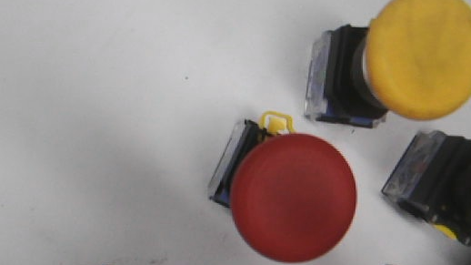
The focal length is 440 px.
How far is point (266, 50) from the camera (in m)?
0.200
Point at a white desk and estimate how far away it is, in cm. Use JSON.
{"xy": [94, 135], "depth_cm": 19.0}
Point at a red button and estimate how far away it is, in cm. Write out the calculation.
Pixel: (293, 210)
Edge pixels: (293, 134), (293, 262)
Size in pixels = 262 − 134 = 128 px
True size ≈ 3.8 cm
Depth = focal length × true size ÷ size in pixels = 440 × 3.8 ÷ 128 = 13.1 cm
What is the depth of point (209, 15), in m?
0.194
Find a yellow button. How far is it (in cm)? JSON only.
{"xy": [425, 55], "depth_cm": 13.4}
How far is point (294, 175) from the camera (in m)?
0.130
